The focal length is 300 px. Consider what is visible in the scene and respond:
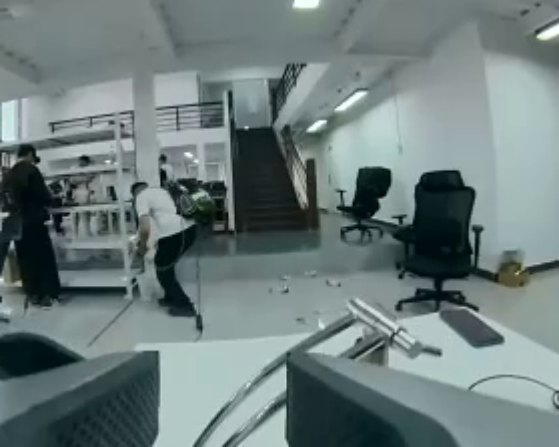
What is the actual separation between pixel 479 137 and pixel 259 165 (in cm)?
277.1

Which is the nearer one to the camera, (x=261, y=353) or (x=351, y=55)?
(x=261, y=353)

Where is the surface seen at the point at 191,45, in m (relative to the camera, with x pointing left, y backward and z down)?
(0.958, -3.024, -2.052)

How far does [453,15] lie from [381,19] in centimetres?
83.7

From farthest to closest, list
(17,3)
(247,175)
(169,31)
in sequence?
1. (247,175)
2. (169,31)
3. (17,3)

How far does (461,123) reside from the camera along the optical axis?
320.2 cm

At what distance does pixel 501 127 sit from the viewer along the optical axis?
9.211 ft

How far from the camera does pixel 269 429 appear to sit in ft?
1.227

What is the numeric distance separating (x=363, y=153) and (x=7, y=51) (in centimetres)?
532.7

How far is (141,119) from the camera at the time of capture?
3.143 meters

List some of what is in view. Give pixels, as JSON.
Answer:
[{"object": "joint", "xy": [389, 329]}]

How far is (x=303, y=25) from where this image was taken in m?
2.962

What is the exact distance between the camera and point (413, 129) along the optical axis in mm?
4081

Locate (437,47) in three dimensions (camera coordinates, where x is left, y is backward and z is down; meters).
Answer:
(-2.042, -3.313, -2.122)

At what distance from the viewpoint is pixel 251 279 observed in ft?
11.600

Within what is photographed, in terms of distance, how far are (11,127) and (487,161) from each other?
6252 mm

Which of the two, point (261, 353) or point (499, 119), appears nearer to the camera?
point (261, 353)

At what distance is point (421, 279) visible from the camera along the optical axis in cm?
331.8
